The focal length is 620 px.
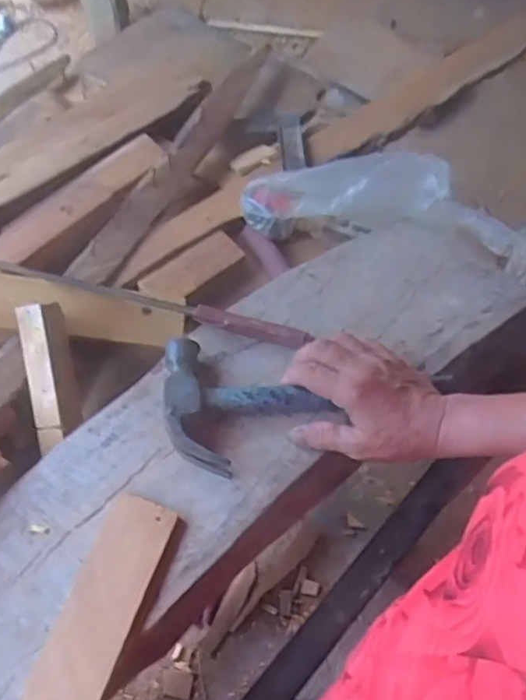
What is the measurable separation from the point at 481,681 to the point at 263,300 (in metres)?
0.420

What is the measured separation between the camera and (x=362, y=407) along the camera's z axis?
1.505 ft

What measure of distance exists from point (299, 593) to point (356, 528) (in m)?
0.174

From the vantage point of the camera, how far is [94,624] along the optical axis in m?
0.394

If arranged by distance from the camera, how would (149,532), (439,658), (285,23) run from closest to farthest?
(439,658)
(149,532)
(285,23)

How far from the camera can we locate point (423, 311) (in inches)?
22.89

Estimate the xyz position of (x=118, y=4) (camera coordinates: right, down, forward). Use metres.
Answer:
(-0.409, -0.947, 1.874)

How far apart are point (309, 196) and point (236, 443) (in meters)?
0.295

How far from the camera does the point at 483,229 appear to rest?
2.313ft

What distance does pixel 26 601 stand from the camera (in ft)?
1.362

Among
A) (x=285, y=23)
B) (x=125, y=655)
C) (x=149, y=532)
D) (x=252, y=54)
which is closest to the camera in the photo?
(x=125, y=655)

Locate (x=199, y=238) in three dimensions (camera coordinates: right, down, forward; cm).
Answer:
(-6.8, -11.4, 67.0)

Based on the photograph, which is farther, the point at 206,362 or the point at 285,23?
the point at 285,23

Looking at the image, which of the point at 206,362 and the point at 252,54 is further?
the point at 252,54

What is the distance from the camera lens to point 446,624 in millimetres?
229

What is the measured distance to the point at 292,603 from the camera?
115.0cm

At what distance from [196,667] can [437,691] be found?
1.000 metres

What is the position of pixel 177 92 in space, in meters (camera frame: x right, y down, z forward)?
(-0.106, -0.308, 0.805)

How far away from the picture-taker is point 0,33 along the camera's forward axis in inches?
83.21

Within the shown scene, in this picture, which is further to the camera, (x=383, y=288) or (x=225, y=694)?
(x=225, y=694)

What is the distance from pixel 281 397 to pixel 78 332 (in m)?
0.201

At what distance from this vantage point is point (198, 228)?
675 millimetres

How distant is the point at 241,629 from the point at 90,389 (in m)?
0.718
